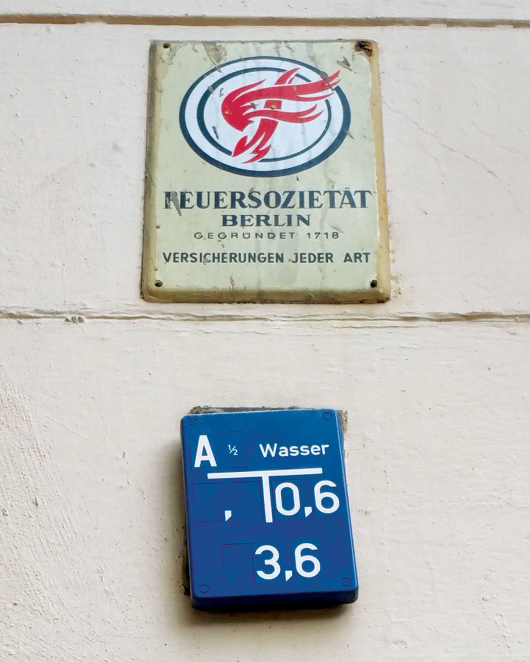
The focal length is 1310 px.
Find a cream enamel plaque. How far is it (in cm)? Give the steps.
Position in the image: (265, 174)
Edges: (257, 43), (271, 301)
Apparent size = sqrt((271 - 257)^2 + (301 - 43)^2) = 258 px
True size ≈ 22.0 cm
Depth = focal length * true size / apparent size = 1310 * 22.0 / 258 = 111.7 cm
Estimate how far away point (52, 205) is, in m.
1.10
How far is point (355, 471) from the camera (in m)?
1.00
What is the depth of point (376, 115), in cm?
115.2
